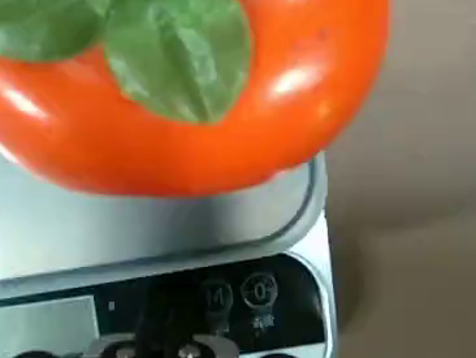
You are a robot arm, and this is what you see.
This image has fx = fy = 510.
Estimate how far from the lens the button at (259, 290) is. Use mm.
162 millimetres

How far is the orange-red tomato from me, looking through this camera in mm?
77 millimetres

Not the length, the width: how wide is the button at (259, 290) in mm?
12 millimetres

